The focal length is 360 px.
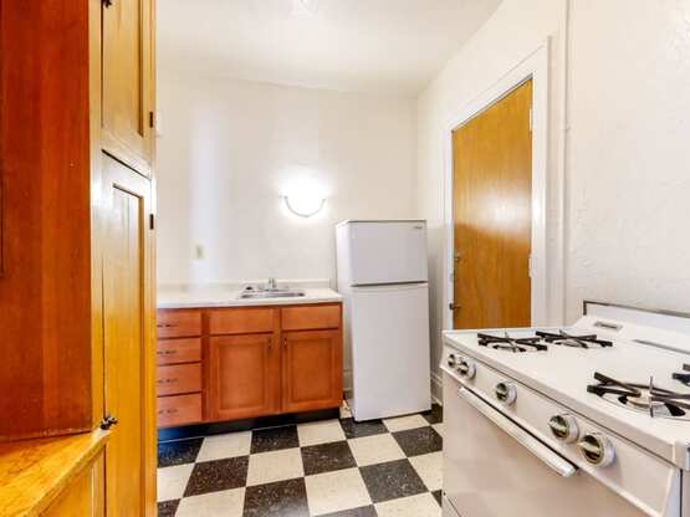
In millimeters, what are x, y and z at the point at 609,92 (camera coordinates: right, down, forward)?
(972, -608, 1248)

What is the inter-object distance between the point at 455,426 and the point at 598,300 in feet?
2.44

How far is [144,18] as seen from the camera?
43.8 inches

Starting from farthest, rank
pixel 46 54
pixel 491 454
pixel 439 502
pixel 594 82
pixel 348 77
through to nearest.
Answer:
pixel 348 77 → pixel 439 502 → pixel 594 82 → pixel 491 454 → pixel 46 54

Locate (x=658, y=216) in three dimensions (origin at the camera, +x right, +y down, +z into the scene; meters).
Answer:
(1.01, -0.13, 1.08)

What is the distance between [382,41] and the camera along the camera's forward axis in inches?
87.7

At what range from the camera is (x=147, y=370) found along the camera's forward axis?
1140 millimetres

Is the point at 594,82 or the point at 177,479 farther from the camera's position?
the point at 177,479

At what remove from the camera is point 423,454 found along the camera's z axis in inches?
77.4

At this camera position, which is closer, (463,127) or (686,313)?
(686,313)

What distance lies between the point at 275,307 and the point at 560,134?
5.91ft

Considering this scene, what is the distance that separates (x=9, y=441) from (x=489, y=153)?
218cm

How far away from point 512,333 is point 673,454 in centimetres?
75

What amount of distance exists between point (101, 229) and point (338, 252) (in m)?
2.01

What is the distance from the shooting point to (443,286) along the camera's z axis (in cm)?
258

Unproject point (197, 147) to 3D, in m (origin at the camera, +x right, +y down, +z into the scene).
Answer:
(-1.08, -0.82, 2.71)

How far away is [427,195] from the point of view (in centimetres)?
287

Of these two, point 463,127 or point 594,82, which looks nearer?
point 594,82

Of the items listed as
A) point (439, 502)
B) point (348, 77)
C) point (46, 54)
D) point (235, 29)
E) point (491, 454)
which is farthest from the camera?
point (348, 77)

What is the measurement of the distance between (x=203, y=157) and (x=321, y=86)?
1065mm

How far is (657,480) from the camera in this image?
19.5 inches

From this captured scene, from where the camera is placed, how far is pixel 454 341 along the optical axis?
1134 mm

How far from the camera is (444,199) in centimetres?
255
